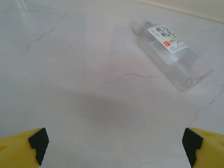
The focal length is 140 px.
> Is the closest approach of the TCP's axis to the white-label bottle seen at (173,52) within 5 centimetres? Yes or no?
no
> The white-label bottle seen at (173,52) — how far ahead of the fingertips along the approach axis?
approx. 7.9 inches
